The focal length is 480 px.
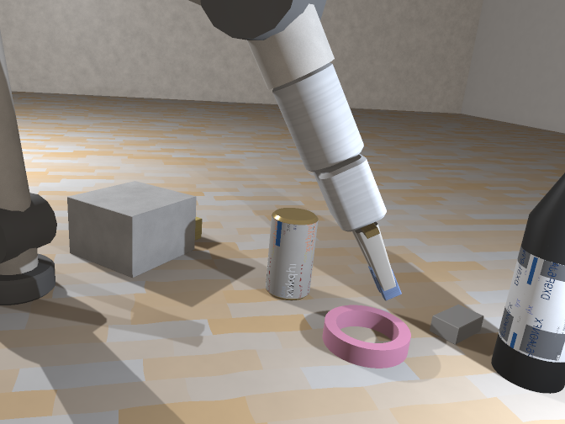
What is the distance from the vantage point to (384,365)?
0.557 metres

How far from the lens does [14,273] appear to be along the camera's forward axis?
1.989ft

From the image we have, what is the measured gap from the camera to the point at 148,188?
828 millimetres

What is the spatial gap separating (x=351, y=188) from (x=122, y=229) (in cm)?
42.1

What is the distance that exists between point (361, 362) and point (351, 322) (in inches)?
3.40

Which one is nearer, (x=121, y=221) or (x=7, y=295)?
(x=7, y=295)

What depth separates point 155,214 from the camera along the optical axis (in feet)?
2.367

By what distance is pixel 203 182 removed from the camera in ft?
4.206

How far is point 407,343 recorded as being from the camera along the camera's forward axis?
0.570m

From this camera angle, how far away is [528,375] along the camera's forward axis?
54.6 cm

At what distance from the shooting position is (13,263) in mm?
602

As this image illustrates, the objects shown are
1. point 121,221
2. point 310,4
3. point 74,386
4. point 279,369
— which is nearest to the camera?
point 310,4

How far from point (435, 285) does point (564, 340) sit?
10.59 inches

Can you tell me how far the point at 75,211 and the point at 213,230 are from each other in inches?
10.94

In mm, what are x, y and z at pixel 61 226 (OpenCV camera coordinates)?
(-419, 28, 879)

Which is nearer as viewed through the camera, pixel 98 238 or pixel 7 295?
pixel 7 295

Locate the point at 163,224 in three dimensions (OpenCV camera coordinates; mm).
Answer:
(-188, 19, 744)
